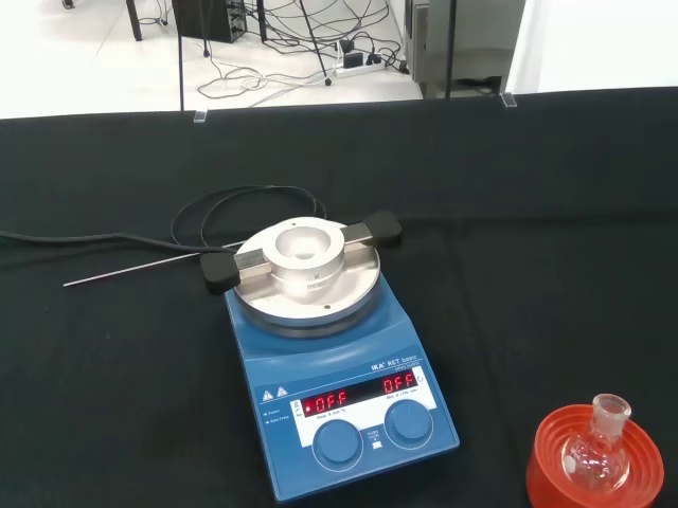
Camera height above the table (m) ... 0.494
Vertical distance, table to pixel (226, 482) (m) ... 0.000
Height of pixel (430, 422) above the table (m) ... 0.039
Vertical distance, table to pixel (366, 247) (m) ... 0.101
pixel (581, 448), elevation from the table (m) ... 0.057
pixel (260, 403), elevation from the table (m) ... 0.049
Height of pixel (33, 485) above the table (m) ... 0.000
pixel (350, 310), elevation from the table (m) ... 0.080
